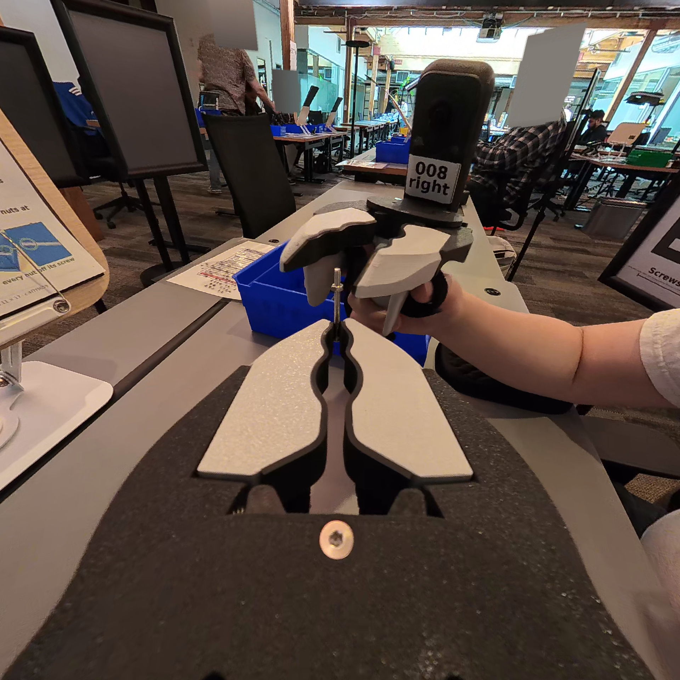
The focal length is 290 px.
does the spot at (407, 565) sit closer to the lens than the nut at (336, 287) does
Yes
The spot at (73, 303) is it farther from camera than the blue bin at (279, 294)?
No
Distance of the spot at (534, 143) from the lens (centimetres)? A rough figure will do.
The depth is 176cm.
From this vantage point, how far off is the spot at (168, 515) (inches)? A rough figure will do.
Somewhere near 2in.
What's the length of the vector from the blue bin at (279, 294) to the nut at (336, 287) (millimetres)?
roughly 280mm
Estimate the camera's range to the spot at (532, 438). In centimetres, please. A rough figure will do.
It's about 35cm away.
